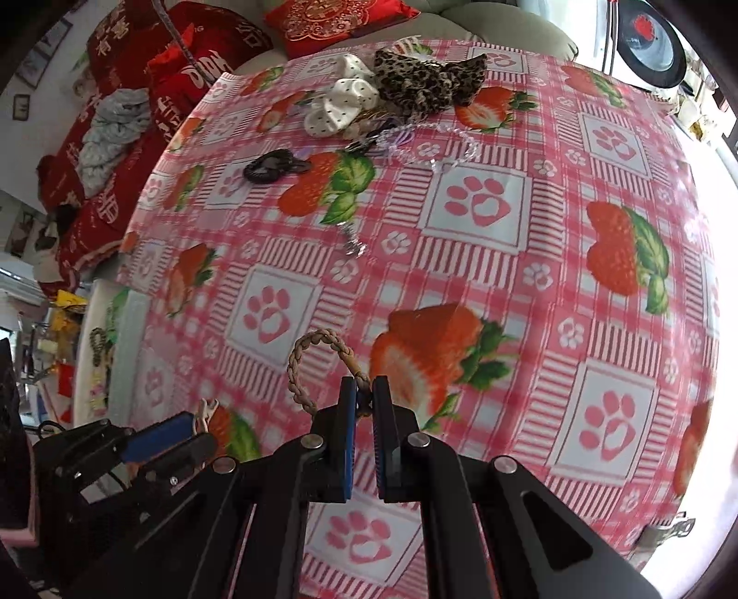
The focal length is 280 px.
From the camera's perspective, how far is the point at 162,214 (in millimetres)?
325

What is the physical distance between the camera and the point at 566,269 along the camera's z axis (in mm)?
145

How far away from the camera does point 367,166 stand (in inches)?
8.45

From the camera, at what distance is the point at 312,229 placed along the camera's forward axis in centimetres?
21.5

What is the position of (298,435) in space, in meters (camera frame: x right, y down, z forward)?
(-0.043, 0.082, 0.178)

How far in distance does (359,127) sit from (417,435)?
25.0 cm

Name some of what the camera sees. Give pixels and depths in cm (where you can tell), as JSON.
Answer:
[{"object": "clear bead necklace", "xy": [438, 147]}, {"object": "small silver charm", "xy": [353, 244], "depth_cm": 19.9}, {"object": "braided tan rope bracelet", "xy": [308, 364]}, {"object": "white dotted scrunchie", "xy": [341, 103], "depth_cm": 20.7}, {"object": "black hair tie", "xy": [272, 166]}, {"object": "leopard scrunchie", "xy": [424, 83], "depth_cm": 18.5}]

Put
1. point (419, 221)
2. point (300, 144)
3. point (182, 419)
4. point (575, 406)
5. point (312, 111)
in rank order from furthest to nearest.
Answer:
point (300, 144), point (312, 111), point (419, 221), point (182, 419), point (575, 406)

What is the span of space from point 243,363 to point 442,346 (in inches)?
5.81

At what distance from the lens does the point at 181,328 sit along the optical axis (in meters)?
0.242

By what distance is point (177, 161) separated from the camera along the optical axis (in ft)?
1.199

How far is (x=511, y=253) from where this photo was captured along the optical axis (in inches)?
6.30

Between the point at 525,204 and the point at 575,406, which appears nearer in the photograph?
the point at 575,406

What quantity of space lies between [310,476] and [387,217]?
174 millimetres

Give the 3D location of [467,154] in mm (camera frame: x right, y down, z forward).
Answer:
(83, -126, 186)

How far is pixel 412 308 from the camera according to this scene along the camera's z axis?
0.569 feet

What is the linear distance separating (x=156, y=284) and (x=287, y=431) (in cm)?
25.3

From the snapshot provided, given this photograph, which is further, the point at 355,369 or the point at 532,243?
the point at 532,243
